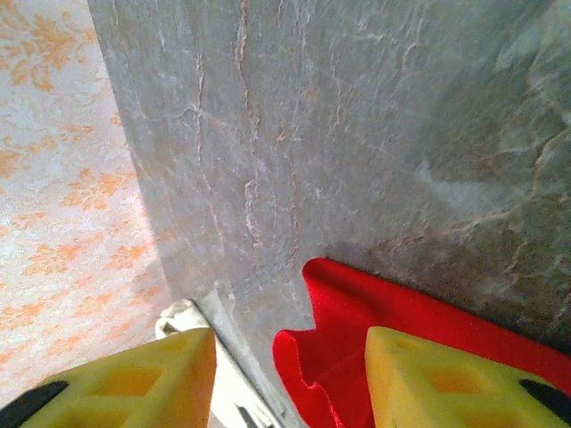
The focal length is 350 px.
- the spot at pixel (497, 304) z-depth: 8.6 cm.
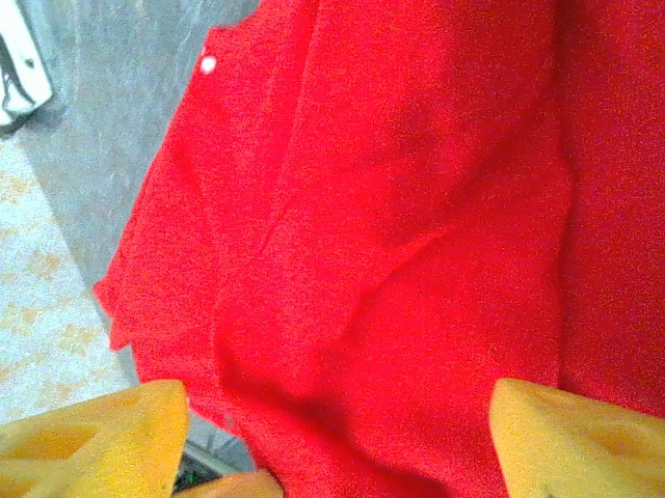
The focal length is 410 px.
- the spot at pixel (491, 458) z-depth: 12.3 cm.
